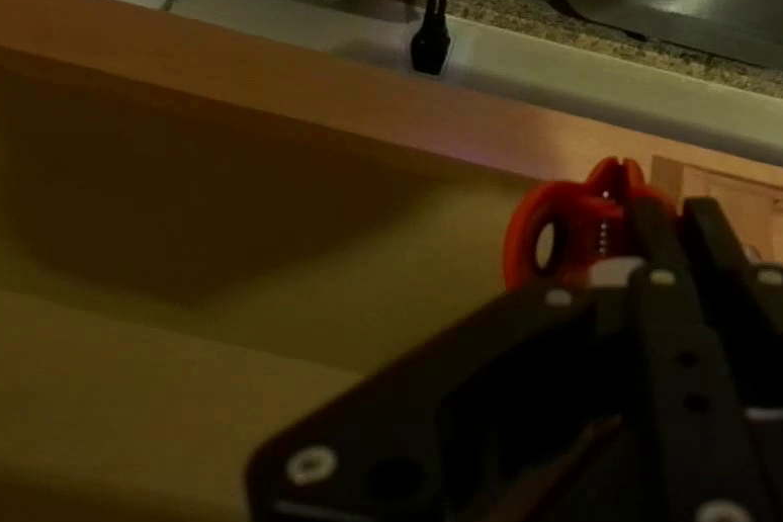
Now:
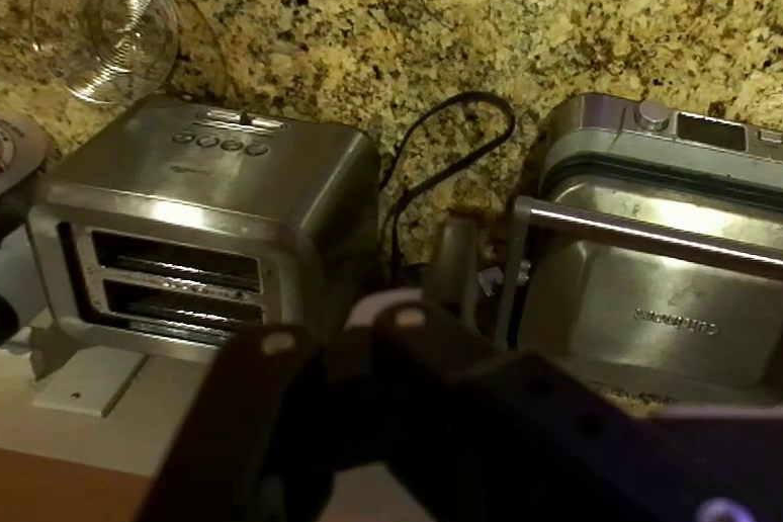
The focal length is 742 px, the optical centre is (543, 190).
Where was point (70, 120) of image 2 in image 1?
out of view
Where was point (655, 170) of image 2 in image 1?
out of view
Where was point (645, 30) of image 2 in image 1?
out of view
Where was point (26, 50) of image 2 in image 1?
out of view
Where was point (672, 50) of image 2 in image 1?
out of view
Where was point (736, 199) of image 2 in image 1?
out of view
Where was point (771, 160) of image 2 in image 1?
out of view
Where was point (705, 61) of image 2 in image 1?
out of view
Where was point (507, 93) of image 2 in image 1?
out of view
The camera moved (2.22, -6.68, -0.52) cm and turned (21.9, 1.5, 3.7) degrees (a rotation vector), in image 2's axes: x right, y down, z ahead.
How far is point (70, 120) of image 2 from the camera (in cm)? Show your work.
In image 1: out of view, so can't triangulate
Estimated depth ≈ 80.6 cm
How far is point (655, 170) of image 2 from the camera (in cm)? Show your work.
In image 1: out of view, so can't triangulate
Estimated depth ≈ 65.5 cm
